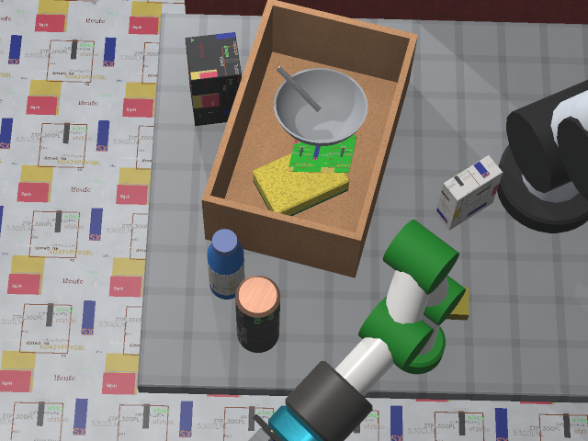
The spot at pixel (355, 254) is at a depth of 1.82 m.
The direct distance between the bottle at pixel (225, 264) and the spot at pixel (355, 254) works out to 0.16 m.
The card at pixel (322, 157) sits 1.89 m from the camera.
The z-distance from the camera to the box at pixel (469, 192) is 1.83 m.
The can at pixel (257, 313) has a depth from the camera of 1.72 m.
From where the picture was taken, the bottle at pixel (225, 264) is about 1.77 m away.
